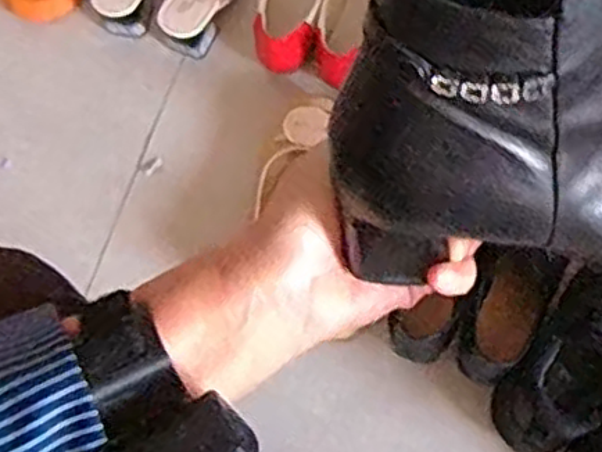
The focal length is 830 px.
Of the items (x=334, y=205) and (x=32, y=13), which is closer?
(x=334, y=205)

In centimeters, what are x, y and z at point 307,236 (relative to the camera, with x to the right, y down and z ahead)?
(0.4, 0.4, 36.2)

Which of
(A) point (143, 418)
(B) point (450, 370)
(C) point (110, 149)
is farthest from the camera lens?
(C) point (110, 149)

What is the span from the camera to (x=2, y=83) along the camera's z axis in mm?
974

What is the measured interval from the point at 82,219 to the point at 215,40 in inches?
9.66

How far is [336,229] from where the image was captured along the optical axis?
359mm

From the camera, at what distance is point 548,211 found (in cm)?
31.5

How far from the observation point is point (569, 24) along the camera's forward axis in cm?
25.1

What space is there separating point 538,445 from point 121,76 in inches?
23.67

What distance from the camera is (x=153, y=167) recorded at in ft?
3.103

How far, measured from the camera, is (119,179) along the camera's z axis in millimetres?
943

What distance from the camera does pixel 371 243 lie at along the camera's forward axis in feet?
1.168

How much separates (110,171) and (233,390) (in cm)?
61.7

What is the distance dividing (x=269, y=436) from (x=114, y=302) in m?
0.497

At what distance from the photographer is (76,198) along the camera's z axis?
94.3 centimetres

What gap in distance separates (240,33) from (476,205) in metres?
0.676

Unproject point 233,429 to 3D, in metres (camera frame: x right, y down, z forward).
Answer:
(-0.025, 0.080, 0.341)

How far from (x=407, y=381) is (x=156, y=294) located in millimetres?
519

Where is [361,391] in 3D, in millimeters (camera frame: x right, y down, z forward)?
(62, 166, 842)

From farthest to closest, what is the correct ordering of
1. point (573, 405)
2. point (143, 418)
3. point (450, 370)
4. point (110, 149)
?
point (110, 149)
point (450, 370)
point (573, 405)
point (143, 418)

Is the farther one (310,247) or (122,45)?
(122,45)

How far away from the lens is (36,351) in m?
0.358

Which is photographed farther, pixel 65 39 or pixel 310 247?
pixel 65 39
